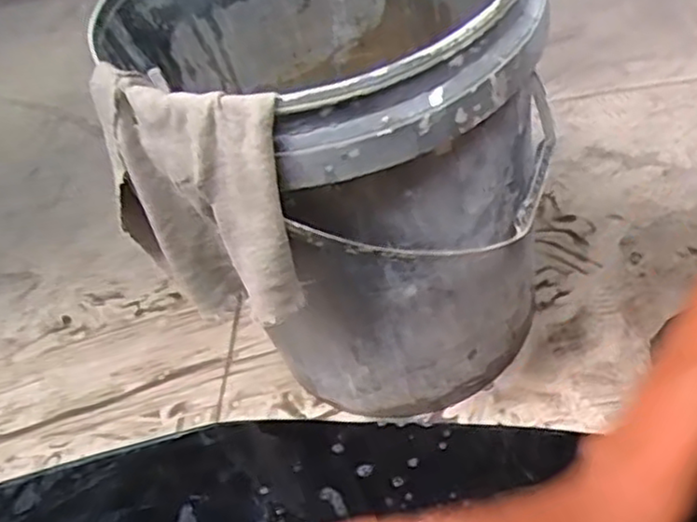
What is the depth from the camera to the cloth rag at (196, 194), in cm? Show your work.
Edge pixels: (96, 64), (295, 311)
Real size across the view ~ 20.5 cm
Apparent size = sqrt((295 - 96)**2 + (311 - 64)**2) = 317 px
Focal length ~ 730 px
Depth = focal length * real size / apparent size = 730 * 20.5 / 317 = 47.2 cm
